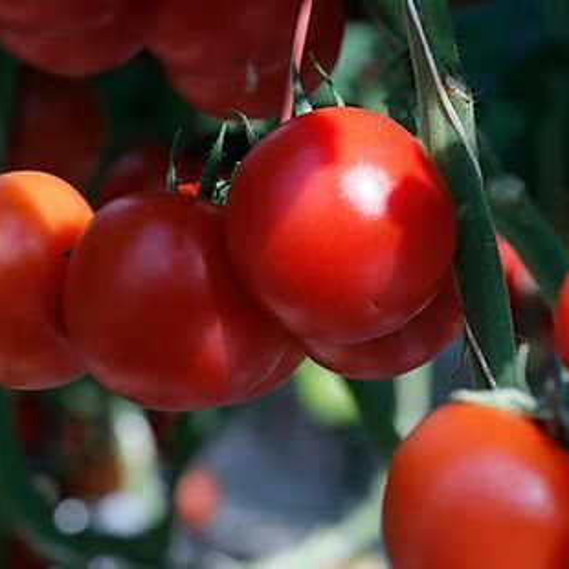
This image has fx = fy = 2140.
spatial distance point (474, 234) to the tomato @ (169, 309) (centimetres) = 9.3
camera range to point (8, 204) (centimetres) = 63.7
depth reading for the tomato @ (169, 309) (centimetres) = 60.3
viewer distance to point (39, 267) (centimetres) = 63.7
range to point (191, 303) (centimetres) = 60.3
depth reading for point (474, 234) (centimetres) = 56.9
